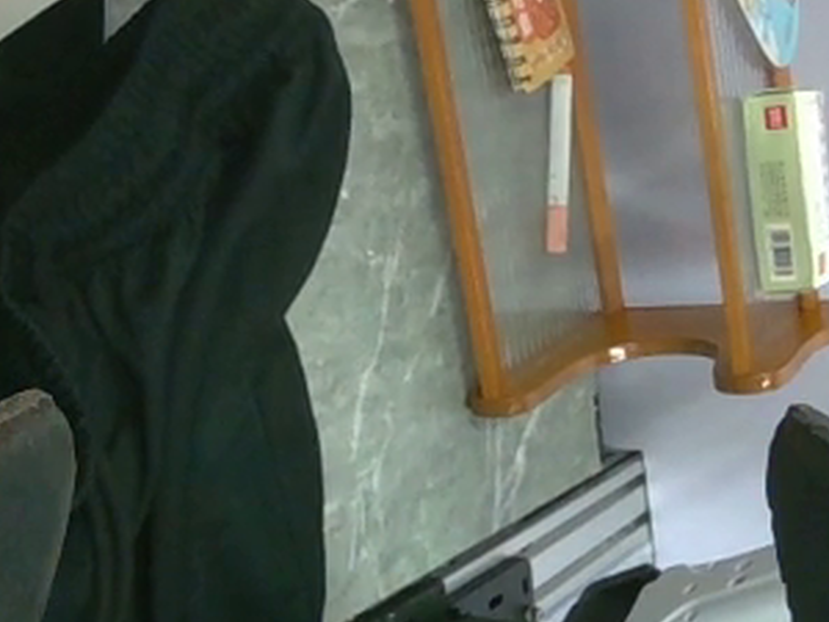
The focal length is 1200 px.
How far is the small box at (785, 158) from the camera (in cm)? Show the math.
Physical size ≈ 11.0 cm
Edge pixels: (778, 89), (800, 287)
Size in pixels = √((800 − 778)² + (287 − 89)²) = 199 px
Distance from the camera = focal length × physical size / size in pixels = 1200 × 11.0 / 199 = 66.3 cm
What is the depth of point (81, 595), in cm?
41.1
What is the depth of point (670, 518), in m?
0.897
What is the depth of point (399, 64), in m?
0.657
